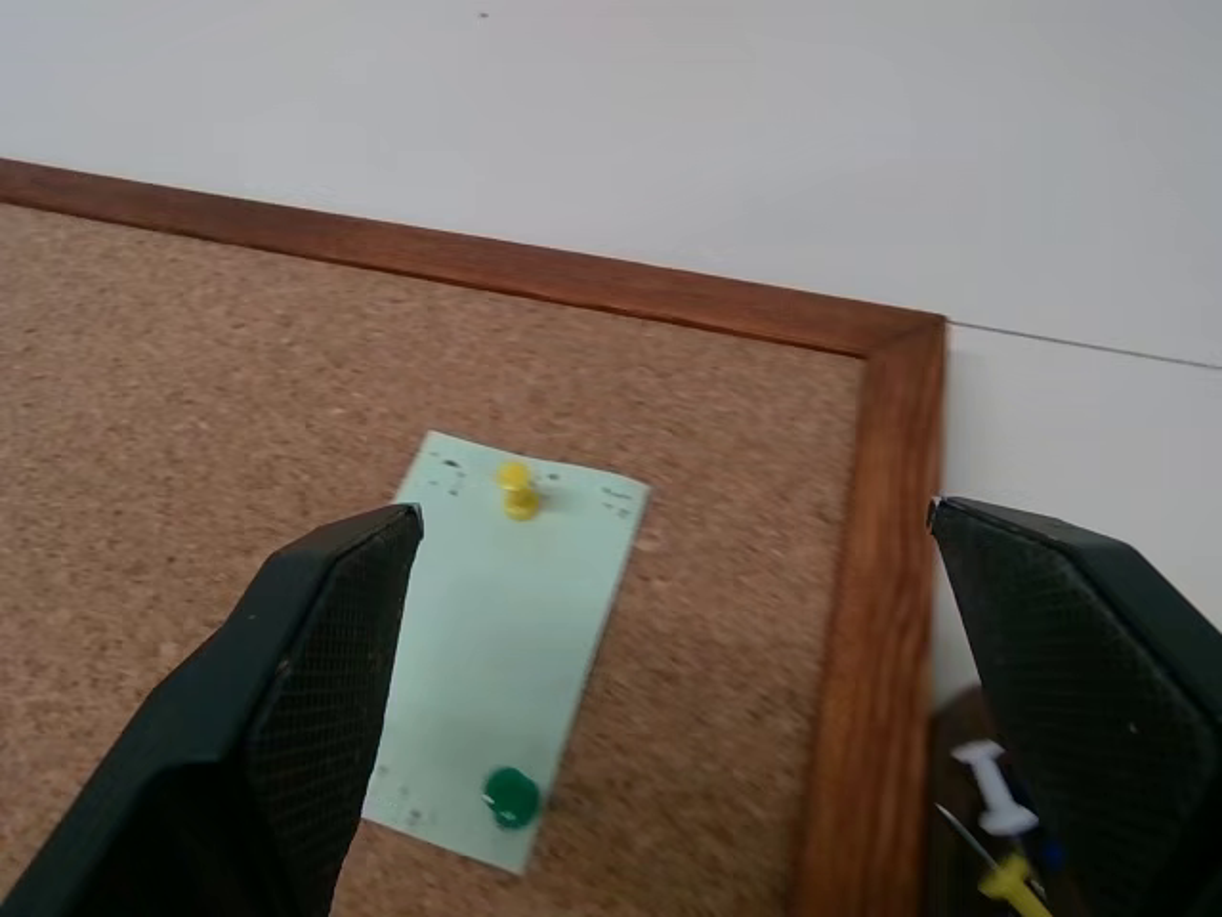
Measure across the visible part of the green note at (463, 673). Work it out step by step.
True size ≈ 7.3 cm
Endpoints: (410, 835), (535, 458)
Size in pixels = √((535 − 410)² + (835 − 458)²) = 397 px
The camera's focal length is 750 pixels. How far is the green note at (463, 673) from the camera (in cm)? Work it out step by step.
Distance from the camera = focal length × true size / size in pixels = 750 × 7.3 / 397 = 13.8 cm
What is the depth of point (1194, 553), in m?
0.15
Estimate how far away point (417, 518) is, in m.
0.10
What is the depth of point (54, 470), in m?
0.16
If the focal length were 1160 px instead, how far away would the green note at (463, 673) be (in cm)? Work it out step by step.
Distance from the camera = focal length × true size / size in pixels = 1160 × 7.3 / 397 = 21.3 cm
